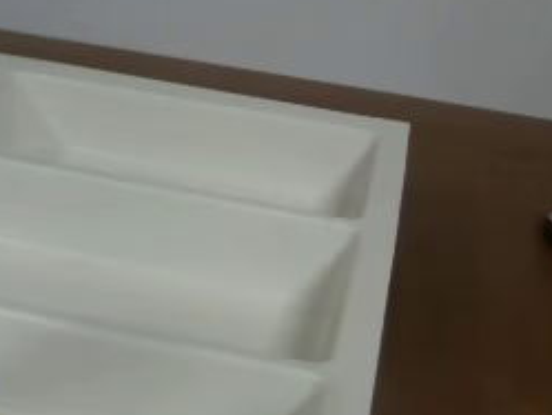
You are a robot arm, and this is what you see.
Q1. Give me the range from the camera to pixel 479,52. (in cm)
A1. about 58.8 cm

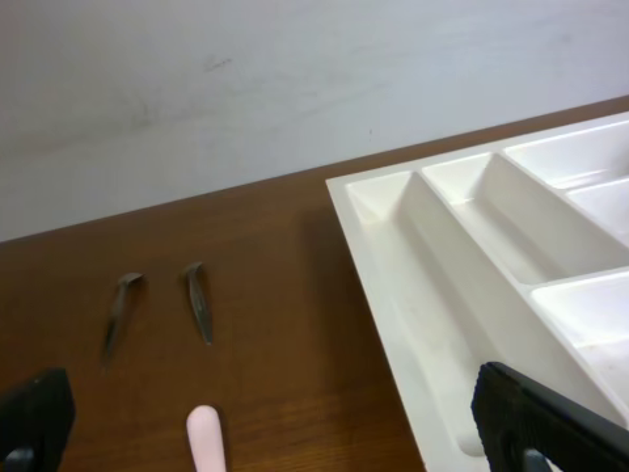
Q2. Give me the range from the camera to pixel 0,55. (in cm)
A2. about 49.3 cm

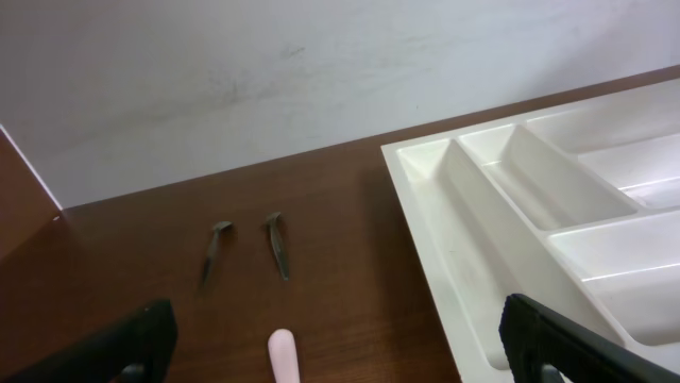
Q3. Give me the range from the camera to pixel 294,75. (in cm)
A3. about 55.9 cm

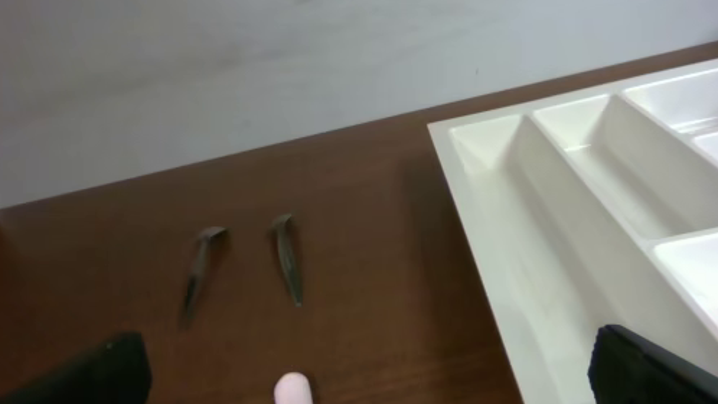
Q4. Give me the range from the camera to pixel 309,94. (in cm)
A4. about 59.6 cm

